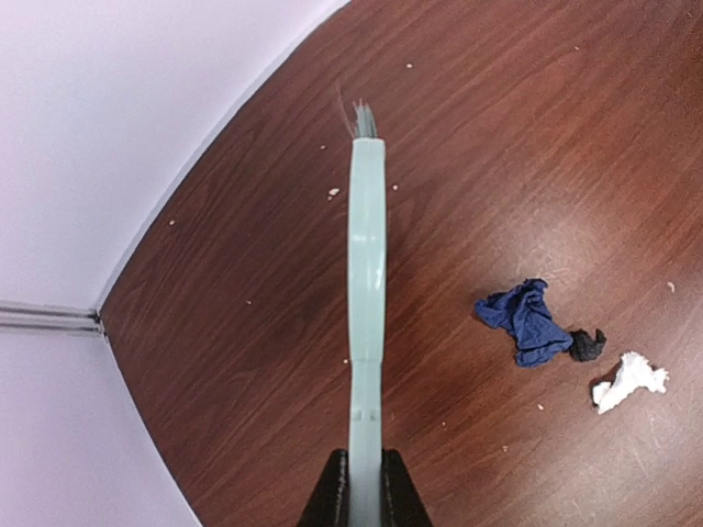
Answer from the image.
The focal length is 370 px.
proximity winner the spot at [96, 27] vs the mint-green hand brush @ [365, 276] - the mint-green hand brush @ [365, 276]
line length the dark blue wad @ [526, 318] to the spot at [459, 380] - 6.6cm
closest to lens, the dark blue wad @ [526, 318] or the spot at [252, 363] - the dark blue wad @ [526, 318]
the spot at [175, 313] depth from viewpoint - 37.4cm
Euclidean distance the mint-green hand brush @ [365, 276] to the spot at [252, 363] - 26.3cm
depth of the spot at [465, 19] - 28.6cm
